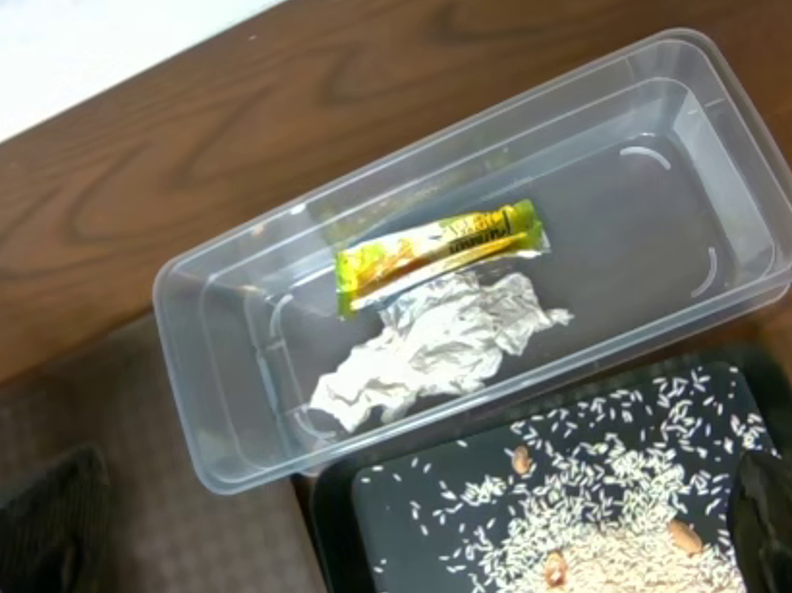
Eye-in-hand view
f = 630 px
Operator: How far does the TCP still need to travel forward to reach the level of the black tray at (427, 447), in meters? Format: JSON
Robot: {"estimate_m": 0.243}
